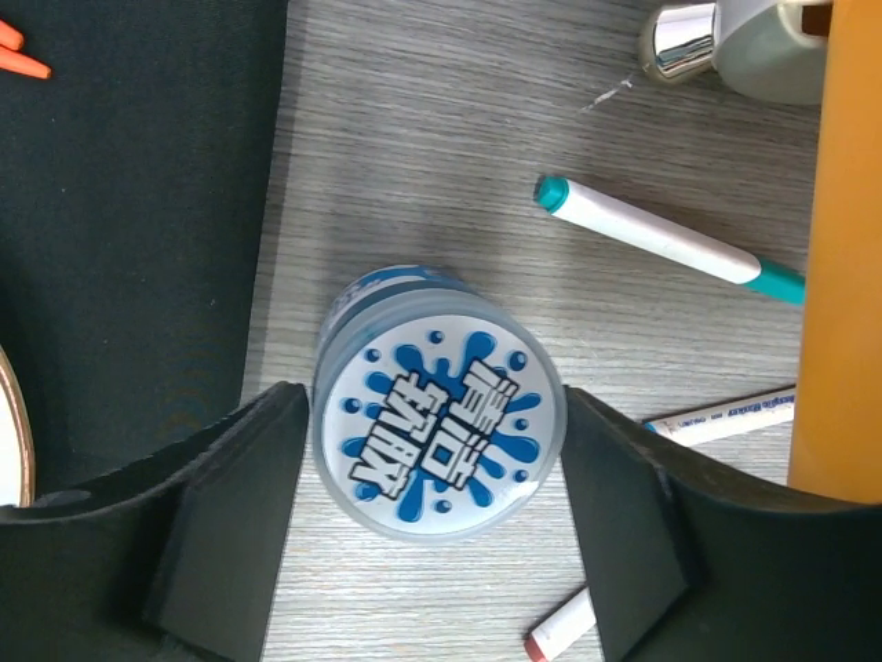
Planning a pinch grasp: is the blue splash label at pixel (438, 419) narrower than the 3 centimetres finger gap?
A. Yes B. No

B. No

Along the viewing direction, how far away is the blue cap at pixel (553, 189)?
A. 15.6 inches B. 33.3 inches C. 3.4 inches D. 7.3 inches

D. 7.3 inches

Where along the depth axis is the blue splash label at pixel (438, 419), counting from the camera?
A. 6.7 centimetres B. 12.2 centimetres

B. 12.2 centimetres

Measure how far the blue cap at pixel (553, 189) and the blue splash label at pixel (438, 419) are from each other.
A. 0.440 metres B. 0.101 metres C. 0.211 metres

B. 0.101 metres

